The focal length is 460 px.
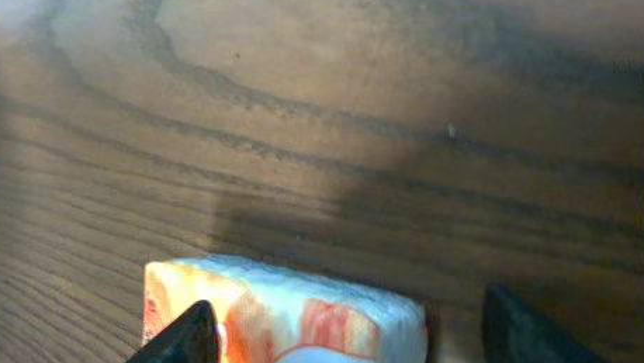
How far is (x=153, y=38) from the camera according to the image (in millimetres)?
177

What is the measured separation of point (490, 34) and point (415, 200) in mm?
43

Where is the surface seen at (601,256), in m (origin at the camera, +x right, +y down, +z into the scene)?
(0.055, 0.015, 0.088)

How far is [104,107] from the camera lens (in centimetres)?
19.3

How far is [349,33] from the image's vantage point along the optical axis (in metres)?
0.12

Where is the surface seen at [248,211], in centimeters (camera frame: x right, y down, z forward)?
(-2.3, 0.9, 14.2)

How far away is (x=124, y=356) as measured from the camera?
0.569ft

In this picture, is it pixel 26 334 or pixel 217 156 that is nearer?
pixel 217 156

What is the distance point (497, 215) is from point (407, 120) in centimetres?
3.2

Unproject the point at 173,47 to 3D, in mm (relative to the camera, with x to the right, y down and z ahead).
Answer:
(-55, -50, 169)

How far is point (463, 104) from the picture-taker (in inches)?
4.17

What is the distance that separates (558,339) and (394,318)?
0.03 metres

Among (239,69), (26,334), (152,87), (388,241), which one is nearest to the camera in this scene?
(388,241)

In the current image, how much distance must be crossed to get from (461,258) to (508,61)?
0.150 feet

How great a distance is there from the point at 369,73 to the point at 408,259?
4.9 centimetres

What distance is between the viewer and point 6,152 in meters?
0.24

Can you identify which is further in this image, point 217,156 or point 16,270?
point 16,270

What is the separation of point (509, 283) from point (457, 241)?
14 mm

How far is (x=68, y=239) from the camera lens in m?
0.20

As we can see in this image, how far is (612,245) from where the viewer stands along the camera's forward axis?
87mm

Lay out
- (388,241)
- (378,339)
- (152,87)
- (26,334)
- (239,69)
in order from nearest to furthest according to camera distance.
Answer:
(378,339) < (388,241) < (239,69) < (152,87) < (26,334)

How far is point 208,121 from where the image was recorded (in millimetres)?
155

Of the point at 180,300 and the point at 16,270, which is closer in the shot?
the point at 180,300
